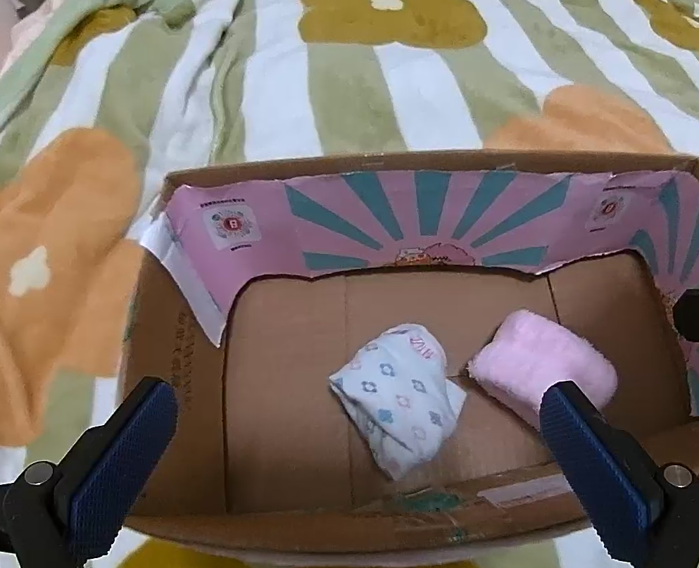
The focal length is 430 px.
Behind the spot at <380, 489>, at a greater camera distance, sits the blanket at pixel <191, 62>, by 173 millimetres.
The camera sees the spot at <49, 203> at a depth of 331 millimetres.
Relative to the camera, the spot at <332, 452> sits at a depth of 244 millimetres.
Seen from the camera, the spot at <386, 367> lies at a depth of 233 millimetres.
